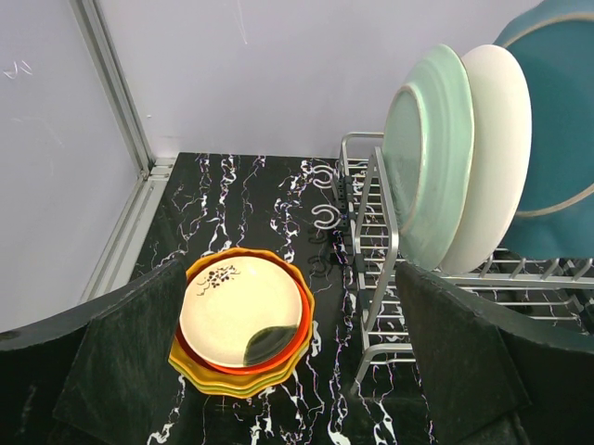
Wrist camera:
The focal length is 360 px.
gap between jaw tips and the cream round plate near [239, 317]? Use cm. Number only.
33.3

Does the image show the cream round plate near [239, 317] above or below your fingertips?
Below.

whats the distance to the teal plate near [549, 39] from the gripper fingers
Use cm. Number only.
25.4

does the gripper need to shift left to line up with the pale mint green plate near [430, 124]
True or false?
False.

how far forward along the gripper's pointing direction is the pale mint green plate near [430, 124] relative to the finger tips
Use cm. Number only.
14.5

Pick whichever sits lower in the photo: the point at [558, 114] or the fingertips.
The fingertips.

